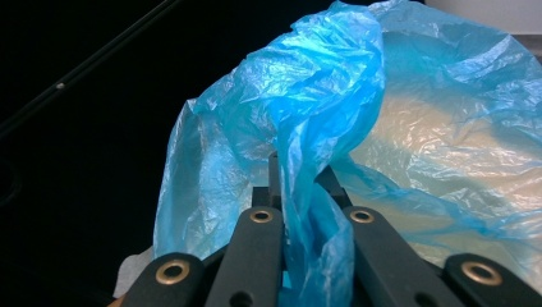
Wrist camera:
Relative to the camera, point x=95, y=248 sits at a depth of 4.5 feet.
Along the camera's viewing axis, point x=90, y=278 is 4.4 feet out.
The range from the camera to point x=155, y=154 is 4.3 feet.
Point x=252, y=267 lies at roughly 0.2 feet from the camera.
